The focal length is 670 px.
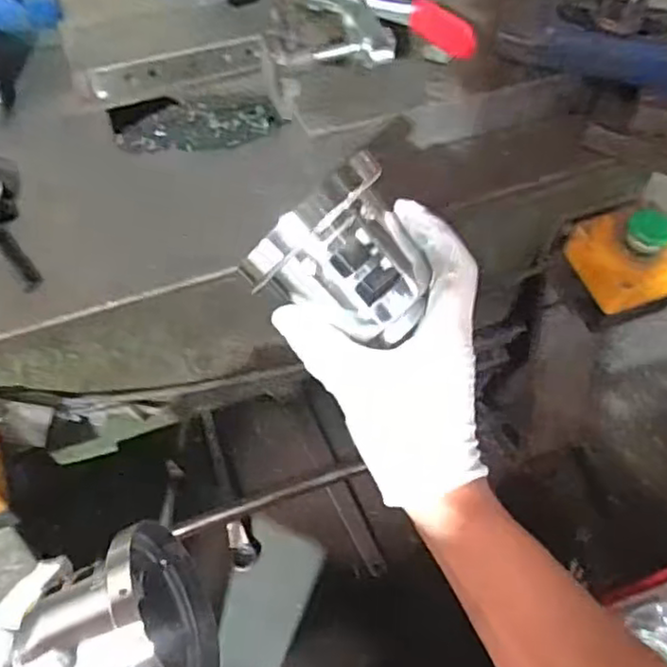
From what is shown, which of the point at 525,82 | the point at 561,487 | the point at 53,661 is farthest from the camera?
the point at 561,487

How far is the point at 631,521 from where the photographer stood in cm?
126.3

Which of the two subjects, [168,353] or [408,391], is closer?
[408,391]

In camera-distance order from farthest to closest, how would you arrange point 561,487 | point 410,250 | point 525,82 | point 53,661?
point 561,487, point 525,82, point 410,250, point 53,661

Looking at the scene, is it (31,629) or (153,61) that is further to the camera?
(153,61)

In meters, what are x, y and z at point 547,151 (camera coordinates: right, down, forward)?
(0.164, -0.137, 0.535)

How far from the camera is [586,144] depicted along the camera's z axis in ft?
1.729

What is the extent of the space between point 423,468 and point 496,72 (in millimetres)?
315

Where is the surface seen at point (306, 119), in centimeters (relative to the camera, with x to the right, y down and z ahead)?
(-2.0, -15.0, 49.2)

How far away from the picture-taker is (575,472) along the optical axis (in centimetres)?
127.9

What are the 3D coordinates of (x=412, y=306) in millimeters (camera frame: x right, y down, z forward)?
(41, -13, 347)

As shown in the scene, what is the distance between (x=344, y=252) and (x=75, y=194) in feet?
0.921

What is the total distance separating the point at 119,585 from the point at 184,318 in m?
0.233

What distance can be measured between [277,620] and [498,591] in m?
0.847

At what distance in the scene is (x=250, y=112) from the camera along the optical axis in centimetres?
56.0

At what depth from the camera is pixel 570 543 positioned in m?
1.246

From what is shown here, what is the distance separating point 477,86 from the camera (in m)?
0.507

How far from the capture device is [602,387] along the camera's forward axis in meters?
1.330

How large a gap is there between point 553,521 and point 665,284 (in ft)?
2.695

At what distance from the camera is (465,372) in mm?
334

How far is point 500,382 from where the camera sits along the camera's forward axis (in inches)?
44.19

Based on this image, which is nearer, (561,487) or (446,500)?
(446,500)

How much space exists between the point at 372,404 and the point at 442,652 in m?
0.236
